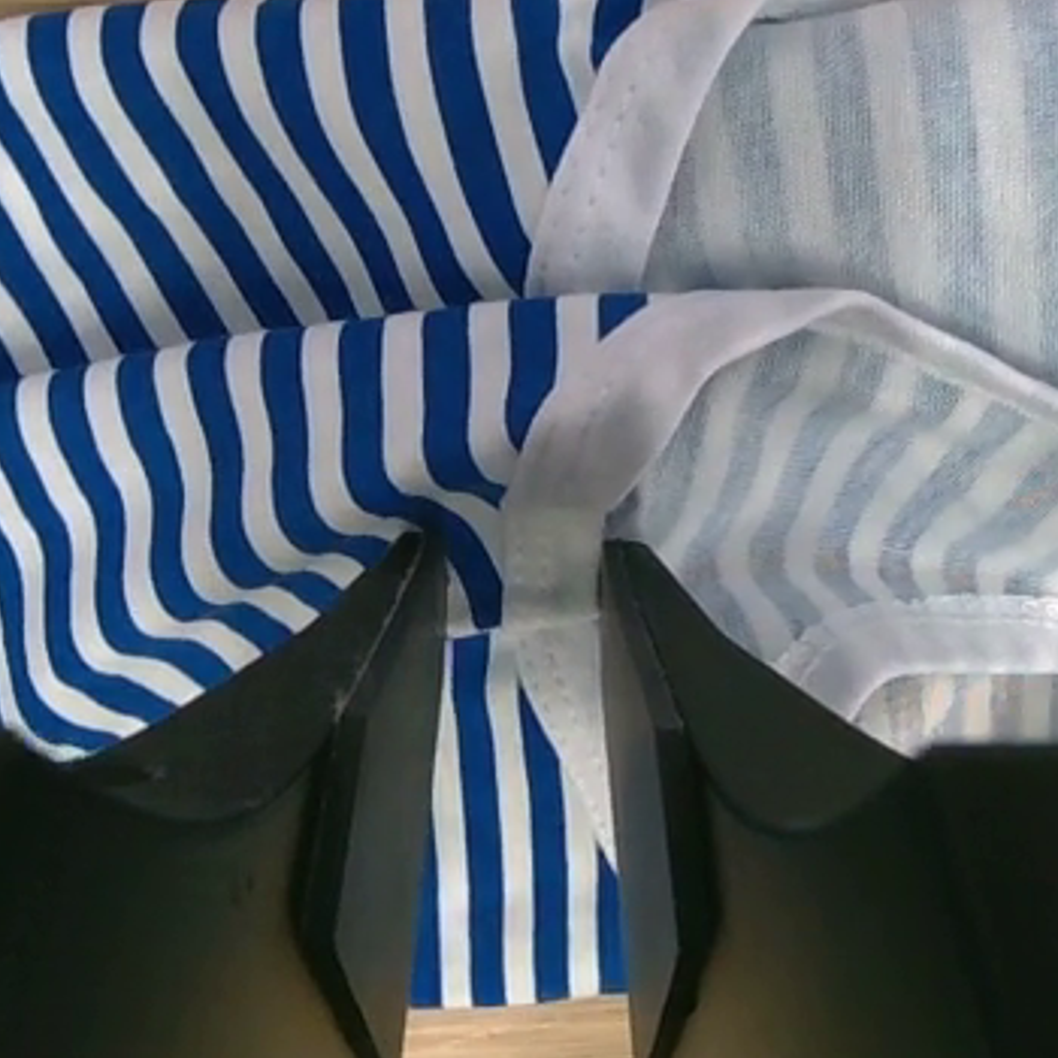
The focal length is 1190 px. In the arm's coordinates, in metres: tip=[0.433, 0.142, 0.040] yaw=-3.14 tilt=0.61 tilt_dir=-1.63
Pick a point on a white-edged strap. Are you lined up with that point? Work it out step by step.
White-edged strap: pixel (518, 578)
Going straight down, the gripper lands at: (514, 565)
Offset right in the picture ≈ 0.000 m
Offset up in the picture ≈ 0.000 m
Picture right, in the arm's axes = (cos(yaw), sin(yaw)) = (cos(-3.14), sin(-3.14)) = (-1.000, -0.002)
Picture up, in the arm's axes = (-sin(yaw), cos(yaw)) = (0.002, -1.000)
Move = offset right * picture right + offset up * picture up = 0.000 * (-1.000, -0.002) + 0.000 * (0.002, -1.000) = (0.000, 0.000) m
New position = tip + move = (0.433, 0.142) + (0.000, 0.000) = (0.433, 0.142) m
Distance to move = sqrt(0.000^2 + 0.000^2) = 0.000 m
Lined up (within 0.02 m)? 0.000 < 0.02, so yes
